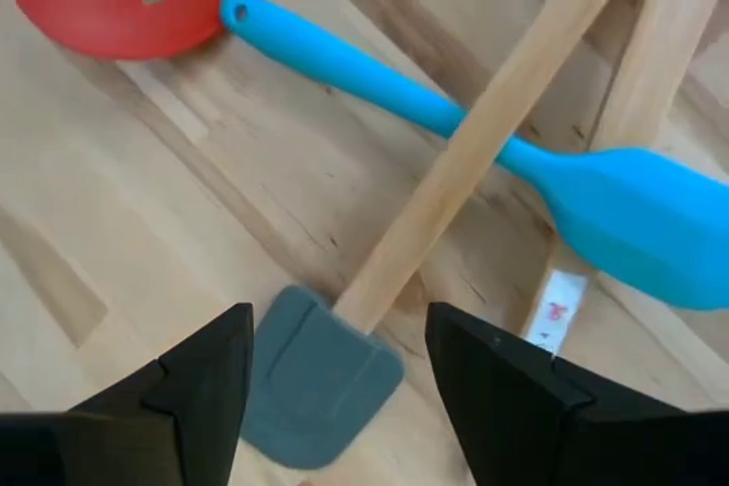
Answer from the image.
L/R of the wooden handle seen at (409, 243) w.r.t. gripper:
Right
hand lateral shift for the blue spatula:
4 inches right
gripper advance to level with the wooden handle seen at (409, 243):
2 inches
